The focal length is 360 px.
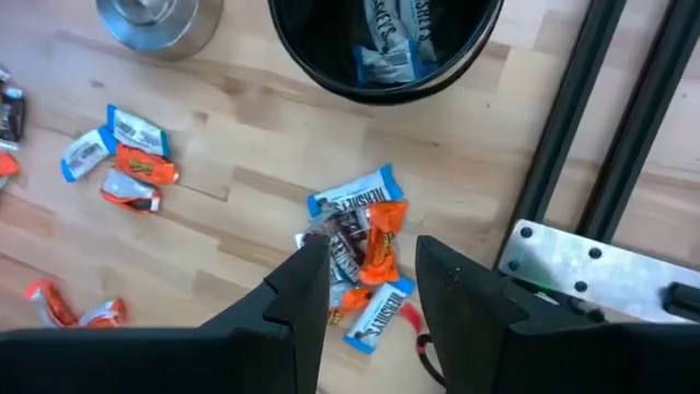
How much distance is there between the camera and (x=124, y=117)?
15.47 inches

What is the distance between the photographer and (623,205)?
287 mm

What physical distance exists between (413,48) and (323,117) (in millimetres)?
118

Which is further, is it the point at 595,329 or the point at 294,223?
the point at 294,223

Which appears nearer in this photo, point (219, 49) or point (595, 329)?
point (595, 329)

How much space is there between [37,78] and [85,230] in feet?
0.644

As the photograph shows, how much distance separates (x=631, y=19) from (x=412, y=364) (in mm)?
365

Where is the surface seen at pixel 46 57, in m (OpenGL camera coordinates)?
(-0.368, 0.168, -0.429)

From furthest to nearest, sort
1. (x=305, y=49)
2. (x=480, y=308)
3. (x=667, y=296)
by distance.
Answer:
(x=667, y=296) > (x=305, y=49) > (x=480, y=308)

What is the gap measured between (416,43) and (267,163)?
0.615 ft

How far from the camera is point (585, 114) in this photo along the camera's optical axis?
300mm

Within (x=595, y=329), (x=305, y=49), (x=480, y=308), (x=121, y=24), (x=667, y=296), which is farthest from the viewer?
(x=121, y=24)

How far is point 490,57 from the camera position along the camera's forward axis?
0.313m

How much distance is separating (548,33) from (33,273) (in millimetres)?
666

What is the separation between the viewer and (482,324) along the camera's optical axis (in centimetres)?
6.5

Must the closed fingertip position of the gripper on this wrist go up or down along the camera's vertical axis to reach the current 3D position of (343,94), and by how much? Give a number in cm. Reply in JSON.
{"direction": "up", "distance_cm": 8.8}

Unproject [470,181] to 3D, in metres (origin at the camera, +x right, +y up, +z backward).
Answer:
(0.113, 0.013, -0.330)

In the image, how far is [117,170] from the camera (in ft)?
1.342

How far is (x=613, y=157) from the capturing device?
29.2cm

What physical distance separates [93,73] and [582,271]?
0.551m

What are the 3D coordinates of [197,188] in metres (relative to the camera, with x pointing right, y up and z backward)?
(-0.170, 0.008, -0.399)

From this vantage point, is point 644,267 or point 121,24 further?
point 121,24

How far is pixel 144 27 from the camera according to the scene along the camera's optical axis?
0.348 meters

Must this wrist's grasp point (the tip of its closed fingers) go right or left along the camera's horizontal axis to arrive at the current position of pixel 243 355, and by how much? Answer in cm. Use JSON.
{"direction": "left", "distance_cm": 2.2}

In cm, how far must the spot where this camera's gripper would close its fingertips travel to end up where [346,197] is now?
23.7

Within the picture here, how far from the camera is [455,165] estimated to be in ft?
1.087

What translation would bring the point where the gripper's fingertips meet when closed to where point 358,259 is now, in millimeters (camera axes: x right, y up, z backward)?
(-2, -44, -238)
